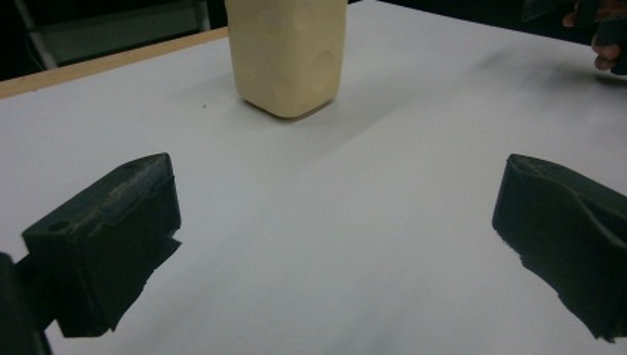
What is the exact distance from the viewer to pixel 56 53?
136.4cm

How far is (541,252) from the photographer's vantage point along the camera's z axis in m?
0.073

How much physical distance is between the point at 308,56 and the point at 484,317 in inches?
8.40

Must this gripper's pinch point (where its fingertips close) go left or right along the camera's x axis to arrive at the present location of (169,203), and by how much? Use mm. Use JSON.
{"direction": "left", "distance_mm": 43}

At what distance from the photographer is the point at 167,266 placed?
0.176 metres

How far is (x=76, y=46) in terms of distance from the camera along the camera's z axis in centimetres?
139.5

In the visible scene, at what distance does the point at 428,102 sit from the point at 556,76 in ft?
0.664

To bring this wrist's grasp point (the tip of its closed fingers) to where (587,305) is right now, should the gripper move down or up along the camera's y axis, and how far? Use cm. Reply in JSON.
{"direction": "down", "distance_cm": 2.3}

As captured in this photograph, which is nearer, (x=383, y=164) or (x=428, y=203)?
(x=428, y=203)

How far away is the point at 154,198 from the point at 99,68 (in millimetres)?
430

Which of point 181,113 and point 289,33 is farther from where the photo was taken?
point 181,113

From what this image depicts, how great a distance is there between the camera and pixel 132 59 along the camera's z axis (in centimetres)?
42.6

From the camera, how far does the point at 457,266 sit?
18.4 centimetres

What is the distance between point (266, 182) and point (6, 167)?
189 mm

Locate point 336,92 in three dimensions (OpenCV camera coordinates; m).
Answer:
(0.022, -0.084, 0.316)

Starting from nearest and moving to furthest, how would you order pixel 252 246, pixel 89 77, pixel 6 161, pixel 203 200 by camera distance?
1. pixel 252 246
2. pixel 203 200
3. pixel 6 161
4. pixel 89 77

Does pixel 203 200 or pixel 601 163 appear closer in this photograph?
pixel 203 200

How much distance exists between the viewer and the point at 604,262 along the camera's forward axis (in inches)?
2.34

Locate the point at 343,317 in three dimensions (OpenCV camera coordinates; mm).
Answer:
(15, 69, 158)

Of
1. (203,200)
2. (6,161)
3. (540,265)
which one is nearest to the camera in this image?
(540,265)

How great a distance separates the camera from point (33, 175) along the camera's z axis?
226 mm

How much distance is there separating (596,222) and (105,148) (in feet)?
0.965

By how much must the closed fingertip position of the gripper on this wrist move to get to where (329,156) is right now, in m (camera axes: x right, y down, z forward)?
(0.002, -0.019, 0.147)

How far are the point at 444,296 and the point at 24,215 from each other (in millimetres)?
254

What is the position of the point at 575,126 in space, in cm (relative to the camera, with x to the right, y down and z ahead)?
(25.6, -5.0, 31.0)

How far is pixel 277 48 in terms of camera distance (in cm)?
24.6

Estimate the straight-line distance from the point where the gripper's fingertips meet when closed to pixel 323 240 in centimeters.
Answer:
9.0
